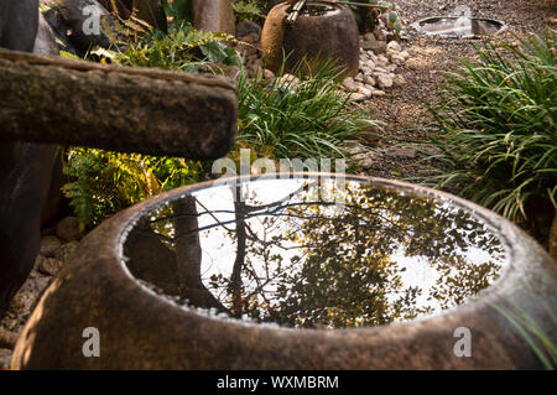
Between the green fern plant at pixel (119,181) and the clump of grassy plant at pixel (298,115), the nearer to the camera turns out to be the green fern plant.
